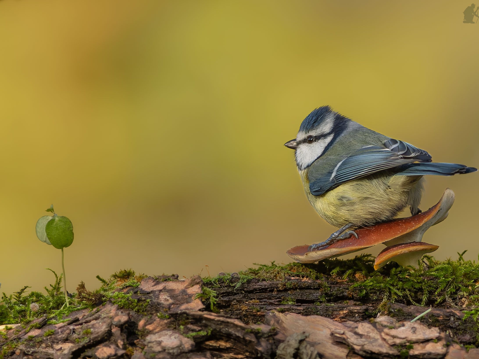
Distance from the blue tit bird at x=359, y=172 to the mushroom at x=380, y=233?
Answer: 1.4 inches
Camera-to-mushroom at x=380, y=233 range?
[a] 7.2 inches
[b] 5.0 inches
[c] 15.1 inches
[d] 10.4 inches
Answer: d
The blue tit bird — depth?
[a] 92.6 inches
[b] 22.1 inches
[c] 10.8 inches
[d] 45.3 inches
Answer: c
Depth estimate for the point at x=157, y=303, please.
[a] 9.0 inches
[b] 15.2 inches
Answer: a
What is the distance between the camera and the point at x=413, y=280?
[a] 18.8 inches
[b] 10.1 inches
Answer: b
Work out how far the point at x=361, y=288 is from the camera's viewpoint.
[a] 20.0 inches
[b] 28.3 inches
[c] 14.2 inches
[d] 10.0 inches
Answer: d
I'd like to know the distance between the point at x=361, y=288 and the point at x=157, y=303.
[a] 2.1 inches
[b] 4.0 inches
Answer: b
